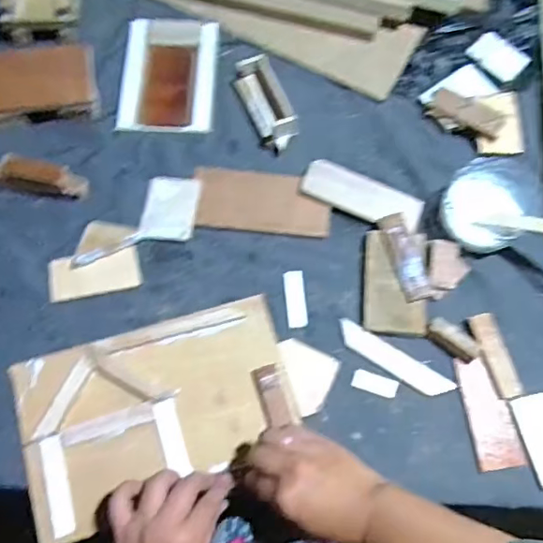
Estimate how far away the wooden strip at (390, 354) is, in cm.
52.2
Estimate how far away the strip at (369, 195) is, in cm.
57.5
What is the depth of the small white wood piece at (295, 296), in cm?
55.2
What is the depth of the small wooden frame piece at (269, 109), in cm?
59.7
